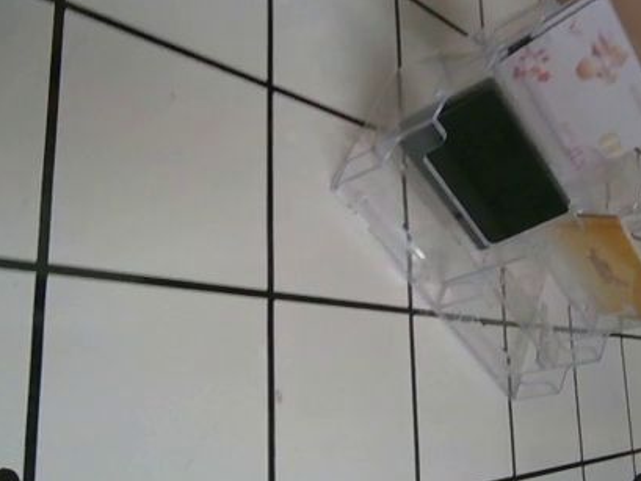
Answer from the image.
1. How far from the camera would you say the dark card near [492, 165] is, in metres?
Around 0.31 m
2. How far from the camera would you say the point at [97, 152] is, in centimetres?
Around 23 cm
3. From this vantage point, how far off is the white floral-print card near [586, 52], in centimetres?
Around 30 cm
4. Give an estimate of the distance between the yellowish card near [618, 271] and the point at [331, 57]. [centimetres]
Around 20 cm
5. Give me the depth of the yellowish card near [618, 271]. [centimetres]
Around 35 cm
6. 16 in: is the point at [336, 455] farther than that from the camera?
No
